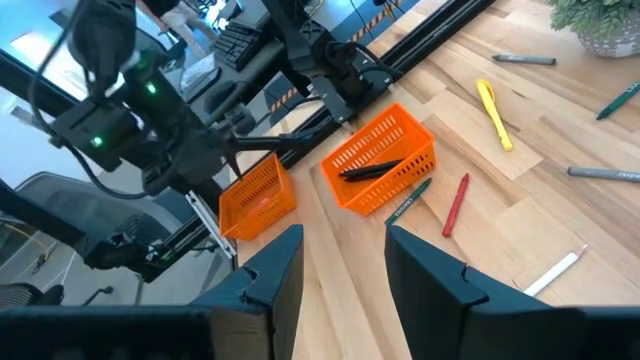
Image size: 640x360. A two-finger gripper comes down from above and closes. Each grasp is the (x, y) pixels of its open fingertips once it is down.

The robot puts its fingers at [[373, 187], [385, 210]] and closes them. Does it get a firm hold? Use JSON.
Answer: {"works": true}

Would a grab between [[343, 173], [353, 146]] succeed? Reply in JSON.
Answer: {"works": false, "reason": "off_balance"}

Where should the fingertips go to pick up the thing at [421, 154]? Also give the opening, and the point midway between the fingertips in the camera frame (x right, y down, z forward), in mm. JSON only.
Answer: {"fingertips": [[332, 203], [354, 188]], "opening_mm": 42, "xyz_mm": [39, 20, 489]}

